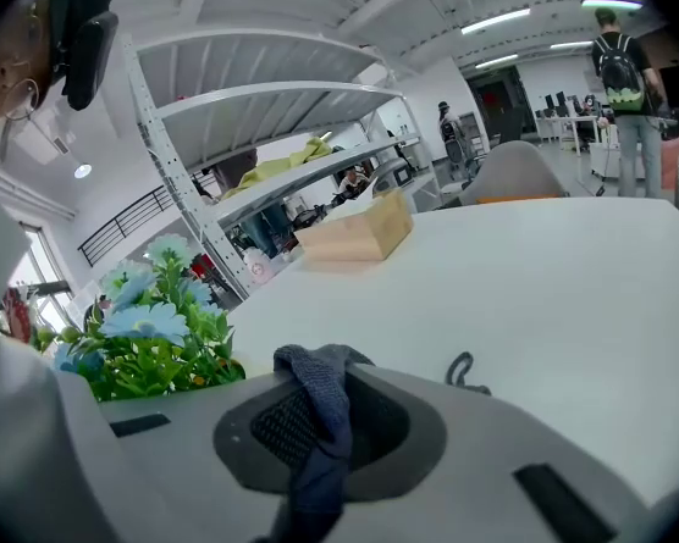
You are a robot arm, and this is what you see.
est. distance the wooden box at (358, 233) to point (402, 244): 3.1 in
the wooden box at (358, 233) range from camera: 11.0 in
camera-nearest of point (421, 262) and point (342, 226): point (421, 262)
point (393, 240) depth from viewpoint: 11.4 in
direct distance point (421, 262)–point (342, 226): 5.3 in
